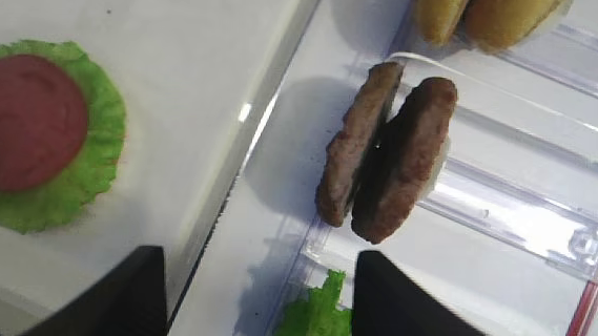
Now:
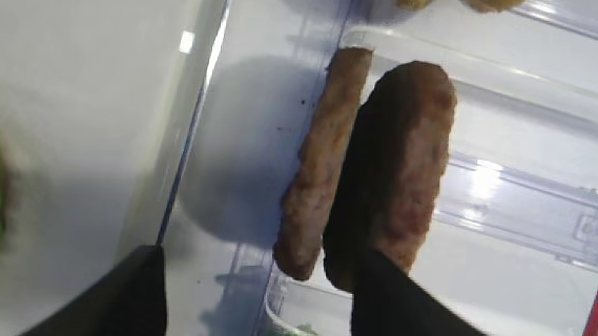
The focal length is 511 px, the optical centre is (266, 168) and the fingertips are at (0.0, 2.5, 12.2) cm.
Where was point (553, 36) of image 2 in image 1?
[551, 87]
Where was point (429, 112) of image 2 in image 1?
[437, 102]
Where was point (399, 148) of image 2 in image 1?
[413, 123]
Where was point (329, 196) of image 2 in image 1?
[361, 146]
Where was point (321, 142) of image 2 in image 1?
[359, 110]
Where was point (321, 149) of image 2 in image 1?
[358, 114]
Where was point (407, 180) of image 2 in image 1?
[416, 142]
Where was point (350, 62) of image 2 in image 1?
[385, 65]
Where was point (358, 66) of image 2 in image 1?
[391, 69]
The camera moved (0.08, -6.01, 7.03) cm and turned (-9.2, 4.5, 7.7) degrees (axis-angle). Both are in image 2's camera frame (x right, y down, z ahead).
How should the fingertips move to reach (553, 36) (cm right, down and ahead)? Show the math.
Match in image 1: (551, 87)
Lens distortion: small
With the camera's turn undone = (551, 87) rotated by (9.2, -4.5, -7.7) degrees = (493, -31)
Shift in y = -31 - 36 = -67 px
Pixels from centre = -31 - 168 = -199 px
Depth = (focal length · move down - pixels from centre · move ahead) / shift = (511 · (-6.01) - (-199) · 7.03) / (-67) = (-3071.11 - (-1398.97)) / (-67) = -1672.14 / (-67) = 25.0 cm
Right of the camera ≈ 13.9 cm
Down from the camera ≈ -6.4 cm
Offset = (right, down, depth) - fingertips = (13.9, -6.4, 25.0) - (0.0, 2.5, 12.2) = (13.9, -8.9, 12.8) cm
Between the fingers? no
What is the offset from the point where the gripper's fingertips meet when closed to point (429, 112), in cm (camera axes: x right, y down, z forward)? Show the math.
Match in image 1: (437, 102)
Lens distortion: small
With the camera's turn undone = (437, 102) rotated by (9.2, -4.5, -7.7) degrees = (383, -2)
Shift in y = -2 - 112 = -114 px
Pixels from centre = -2 - 168 = -170 px
Depth = (focal length · move down - pixels from centre · move ahead) / shift = (511 · (-6.01) - (-170) · 7.03) / (-114) = (-3071.11 - (-1195.1)) / (-114) = -1876.01 / (-114) = 16.5 cm
Right of the camera = (x - centre x) · depth / focal length = (429 - 266) · 16.5 / 511 = 5.3 cm
Down from the camera = (y - centre y) · depth / focal length = (112 - 168) · 16.5 / 511 = -1.8 cm
Offset = (right, down, depth) - fingertips = (5.3, -1.8, 16.5) - (0.0, 2.5, 12.2) = (5.3, -4.3, 4.3) cm
Between the fingers? no
